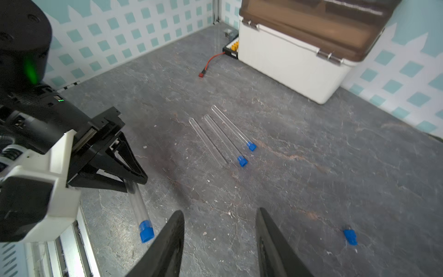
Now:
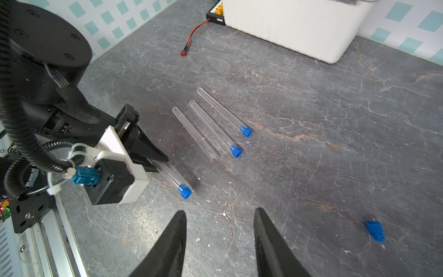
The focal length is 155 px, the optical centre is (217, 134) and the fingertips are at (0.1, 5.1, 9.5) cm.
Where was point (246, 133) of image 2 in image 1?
[252, 148]
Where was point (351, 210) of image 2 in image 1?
[332, 220]
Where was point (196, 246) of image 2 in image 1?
[203, 239]
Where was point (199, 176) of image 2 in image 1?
[209, 179]
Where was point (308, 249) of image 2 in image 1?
[298, 249]
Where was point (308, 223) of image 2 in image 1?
[299, 227]
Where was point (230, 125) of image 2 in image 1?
[238, 139]
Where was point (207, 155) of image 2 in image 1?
[217, 162]
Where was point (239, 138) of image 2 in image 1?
[245, 151]
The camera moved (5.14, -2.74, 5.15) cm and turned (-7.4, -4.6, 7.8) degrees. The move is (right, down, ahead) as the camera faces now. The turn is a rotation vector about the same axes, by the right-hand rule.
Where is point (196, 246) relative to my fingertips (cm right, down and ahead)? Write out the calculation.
In image 1: (203, 239)
Lens distortion: small
With the camera's turn undone = (203, 239) rotated by (7.4, 4.6, -7.8) degrees = (228, 212)
Disparity in y = 212 - 246 = -34 px
Pixels from centre = 212 - 134 = 78 px
Depth = (focal length · move down - pixels from centre · move ahead) / disparity = (155 · (-2.74) - 78 · 5.15) / (-34) = (-424.7 - 401.7) / (-34) = -826.4 / (-34) = 24.3 cm
Right of the camera ≈ -3.4 cm
Down from the camera ≈ 16.4 cm
From the fingertips = (right, down, depth) - fingertips = (-3.4, 16.4, 24.3) - (0.1, 5.1, 9.5) = (-3.5, 11.3, 14.8) cm
Would closing now pinch that exact spot? no
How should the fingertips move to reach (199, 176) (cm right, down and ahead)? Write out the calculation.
In image 1: (209, 179)
Lens distortion: small
With the camera's turn undone = (209, 179) rotated by (7.4, 4.6, -7.8) degrees = (226, 158)
Disparity in x = 226 - 199 = 27 px
Pixels from centre = 226 - 217 = 9 px
Depth = (focal length · move right - pixels from centre · move ahead) / disparity = (155 · 5.14 - 9 · 5.15) / 27 = (796.7 - 46.35) / 27 = 750.35 / 27 = 27.8 cm
Right of the camera ≈ -3.3 cm
Down from the camera ≈ 7.0 cm
From the fingertips = (right, down, depth) - fingertips = (-3.3, 7.0, 27.8) - (0.1, 5.1, 9.5) = (-3.4, 1.9, 18.3) cm
Would closing now pinch that exact spot? no
